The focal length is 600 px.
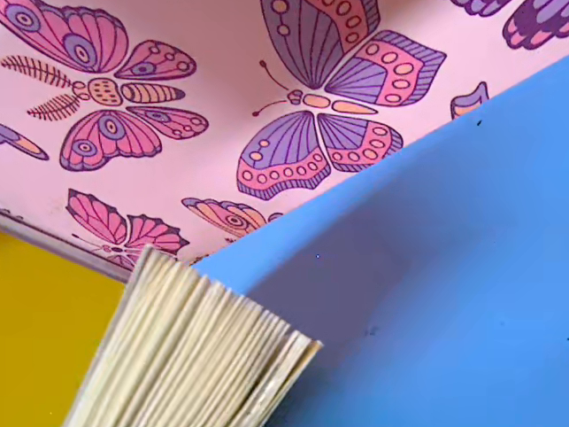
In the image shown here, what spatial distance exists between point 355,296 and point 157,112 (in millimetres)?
410

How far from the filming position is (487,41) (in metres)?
0.514

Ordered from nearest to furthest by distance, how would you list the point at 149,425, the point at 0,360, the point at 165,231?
the point at 149,425, the point at 0,360, the point at 165,231

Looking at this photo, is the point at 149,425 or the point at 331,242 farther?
the point at 331,242

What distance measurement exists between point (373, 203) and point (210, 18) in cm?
28.7

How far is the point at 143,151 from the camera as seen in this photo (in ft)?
2.421

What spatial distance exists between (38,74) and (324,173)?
0.898ft

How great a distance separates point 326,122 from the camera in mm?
639

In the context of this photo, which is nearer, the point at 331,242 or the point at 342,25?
the point at 331,242

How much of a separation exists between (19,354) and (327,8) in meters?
0.335

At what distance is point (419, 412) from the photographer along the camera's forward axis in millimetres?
254

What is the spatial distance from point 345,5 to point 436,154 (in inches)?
9.52

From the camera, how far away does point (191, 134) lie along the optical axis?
699mm

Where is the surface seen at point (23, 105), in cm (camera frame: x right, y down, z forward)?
(-24.1, -9.3, 72.1)

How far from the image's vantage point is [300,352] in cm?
21.9

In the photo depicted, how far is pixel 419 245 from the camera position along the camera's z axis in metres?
0.303

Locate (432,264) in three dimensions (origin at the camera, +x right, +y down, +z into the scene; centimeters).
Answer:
(7.3, 2.3, 29.0)

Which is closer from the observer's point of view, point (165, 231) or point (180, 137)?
point (180, 137)

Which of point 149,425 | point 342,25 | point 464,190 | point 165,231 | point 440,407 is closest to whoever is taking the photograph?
point 149,425

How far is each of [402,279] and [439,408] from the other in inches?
2.94

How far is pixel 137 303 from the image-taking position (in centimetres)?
21.6

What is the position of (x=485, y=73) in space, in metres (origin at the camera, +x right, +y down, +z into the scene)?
(0.184, -0.121, 0.540)

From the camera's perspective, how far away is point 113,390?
0.683 feet
